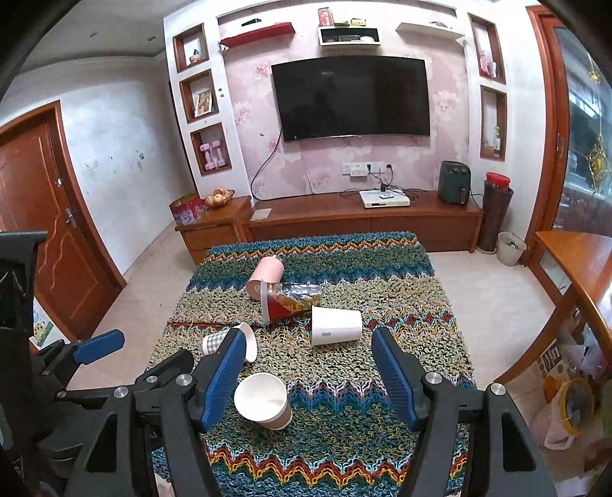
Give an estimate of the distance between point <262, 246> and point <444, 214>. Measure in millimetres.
1279
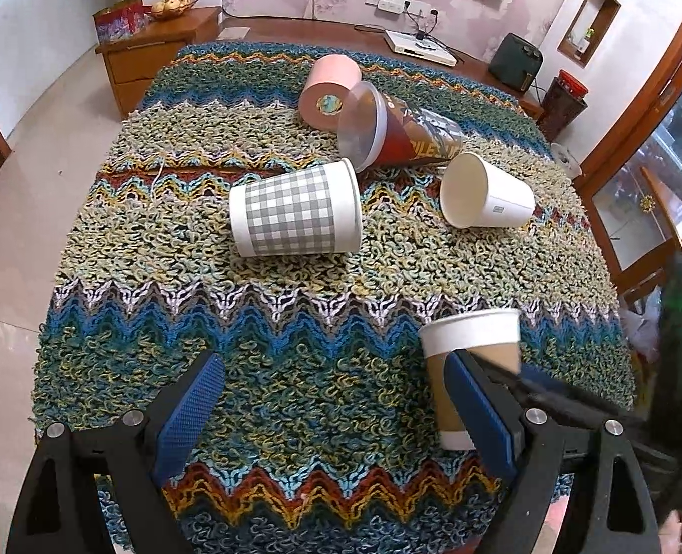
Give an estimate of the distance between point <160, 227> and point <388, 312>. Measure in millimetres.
203
